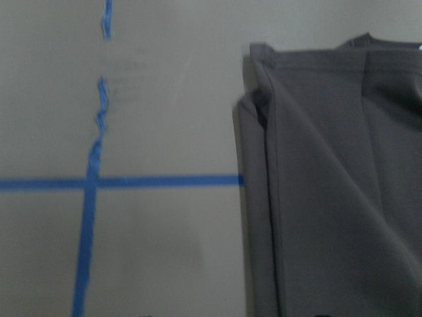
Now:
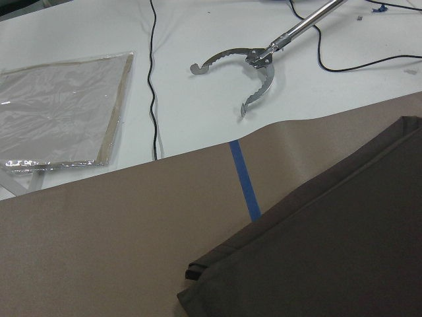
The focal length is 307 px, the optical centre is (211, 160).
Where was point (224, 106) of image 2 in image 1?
out of view
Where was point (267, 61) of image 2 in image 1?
out of view
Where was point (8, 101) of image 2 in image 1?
out of view
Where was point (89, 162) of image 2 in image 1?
out of view
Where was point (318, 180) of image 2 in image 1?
out of view
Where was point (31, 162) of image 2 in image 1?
out of view
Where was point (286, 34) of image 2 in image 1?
out of view
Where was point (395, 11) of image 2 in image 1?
out of view
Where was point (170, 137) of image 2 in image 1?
out of view
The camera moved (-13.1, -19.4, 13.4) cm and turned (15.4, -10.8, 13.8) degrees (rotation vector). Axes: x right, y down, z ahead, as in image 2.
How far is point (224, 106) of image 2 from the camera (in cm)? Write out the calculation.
Match in image 1: out of view, so can't triangulate
Depth by eye ≈ 51.2 cm
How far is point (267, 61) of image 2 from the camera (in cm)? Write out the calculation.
Match in image 1: out of view, so can't triangulate
Depth by eye ≈ 53.1 cm
